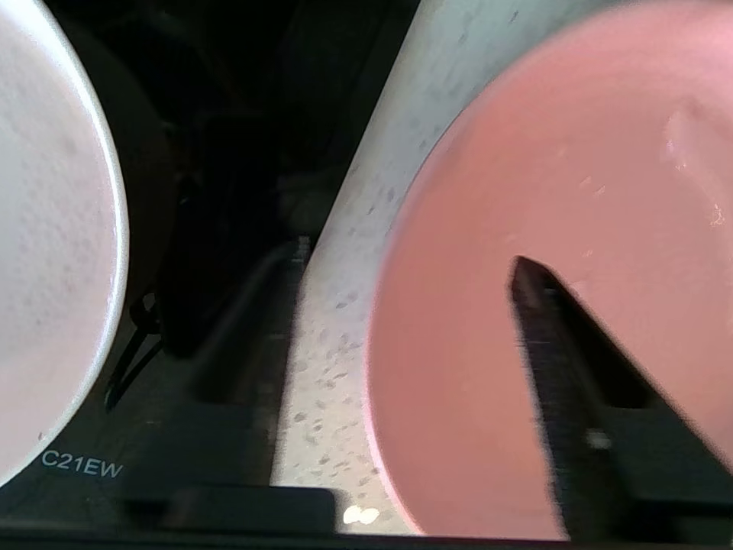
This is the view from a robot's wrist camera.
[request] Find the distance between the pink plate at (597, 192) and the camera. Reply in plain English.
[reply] Somewhere near 18.2 centimeters.
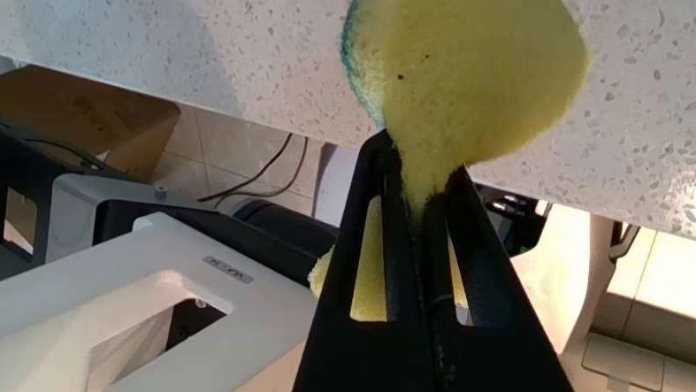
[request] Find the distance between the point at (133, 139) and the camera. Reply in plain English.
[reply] Somewhere near 155.2 centimeters.
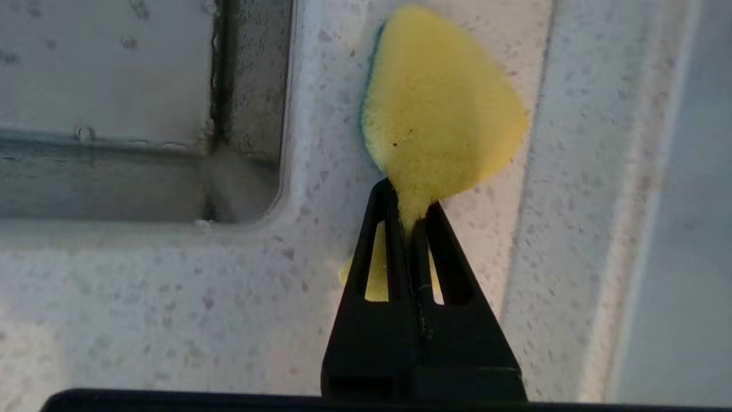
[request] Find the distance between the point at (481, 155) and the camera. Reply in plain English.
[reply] Somewhere near 12.6 centimeters.
